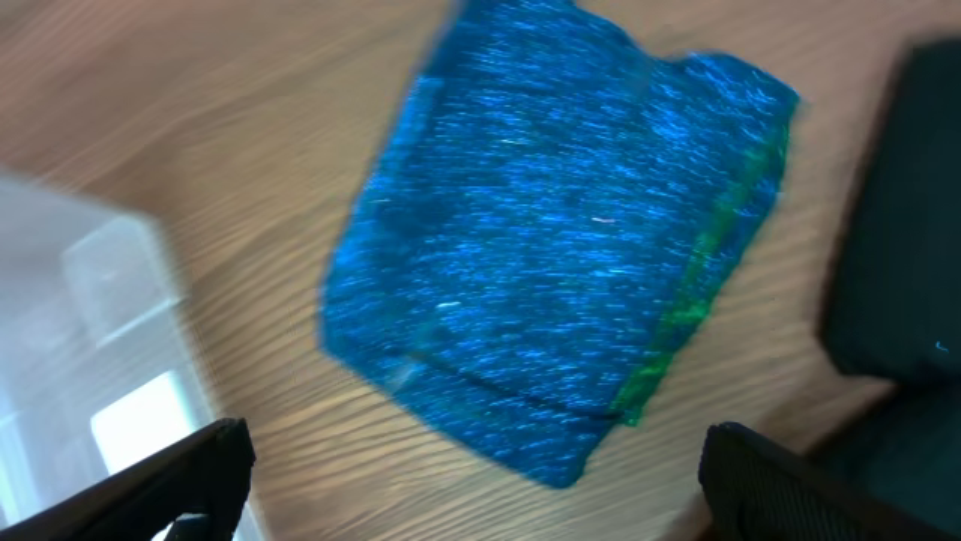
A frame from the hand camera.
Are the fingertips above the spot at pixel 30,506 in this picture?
Yes.
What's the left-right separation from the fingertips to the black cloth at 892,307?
Maybe 19.9 centimetres right.
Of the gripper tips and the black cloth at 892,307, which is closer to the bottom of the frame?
The gripper tips are nearer the bottom of the frame than the black cloth at 892,307.
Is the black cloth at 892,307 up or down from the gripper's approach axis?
You'd move down.
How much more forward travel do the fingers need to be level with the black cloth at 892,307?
Roughly 13.2 centimetres.
